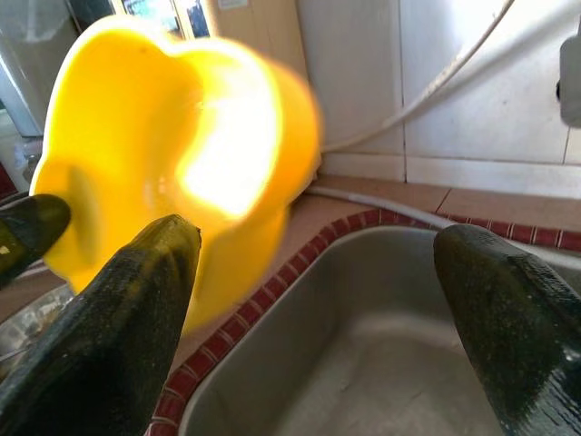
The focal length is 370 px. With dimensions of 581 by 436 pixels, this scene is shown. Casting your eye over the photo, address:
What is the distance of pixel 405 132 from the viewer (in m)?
0.433

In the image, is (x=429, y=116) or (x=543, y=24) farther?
(x=429, y=116)

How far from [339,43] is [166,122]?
324mm

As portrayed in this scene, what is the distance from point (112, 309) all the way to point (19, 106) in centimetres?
49.6

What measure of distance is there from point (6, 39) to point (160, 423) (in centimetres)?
43.0

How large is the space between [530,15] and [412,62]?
109 mm

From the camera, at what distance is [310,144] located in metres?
0.111

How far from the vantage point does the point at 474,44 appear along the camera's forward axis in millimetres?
329

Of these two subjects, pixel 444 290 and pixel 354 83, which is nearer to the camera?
pixel 444 290

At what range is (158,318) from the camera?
0.234 feet

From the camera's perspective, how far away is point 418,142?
1.403ft

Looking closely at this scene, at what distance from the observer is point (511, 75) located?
0.344 meters

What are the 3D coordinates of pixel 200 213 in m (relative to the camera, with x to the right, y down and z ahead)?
(-0.042, 0.001, 0.172)

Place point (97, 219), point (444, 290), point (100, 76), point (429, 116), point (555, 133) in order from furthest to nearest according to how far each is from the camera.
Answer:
point (429, 116) → point (555, 133) → point (97, 219) → point (100, 76) → point (444, 290)

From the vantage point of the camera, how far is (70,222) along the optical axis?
0.577 feet

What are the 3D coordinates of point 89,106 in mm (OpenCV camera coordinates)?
(-89, -47, 160)

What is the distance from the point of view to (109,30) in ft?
0.405

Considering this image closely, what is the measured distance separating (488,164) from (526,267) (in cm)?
37.4

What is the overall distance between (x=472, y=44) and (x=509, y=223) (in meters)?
0.173

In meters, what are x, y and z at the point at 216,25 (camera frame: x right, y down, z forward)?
(-0.063, -0.163, 0.317)

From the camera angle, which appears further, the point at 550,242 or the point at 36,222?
the point at 550,242

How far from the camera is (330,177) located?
20.19 inches

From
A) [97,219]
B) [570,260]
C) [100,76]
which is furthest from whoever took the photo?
[570,260]
